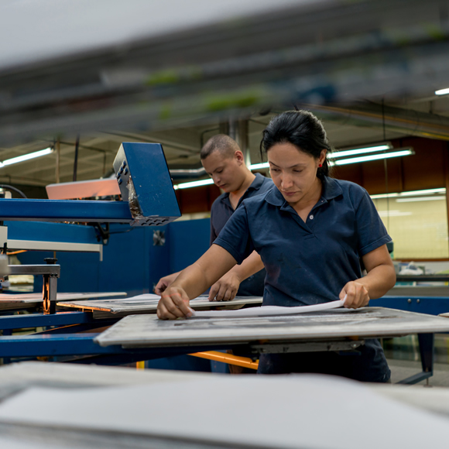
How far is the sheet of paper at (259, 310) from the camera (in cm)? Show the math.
Edge pixels: (192, 317), (344, 303)
Real size ≈ 38.0 cm
Size in the image = √((344 - 192)² + (317 - 303)²) = 153 px
Focal length ≈ 400 px
Distance = focal length · real size / size in the image = 400 · 38.0 / 153 = 99.3 cm
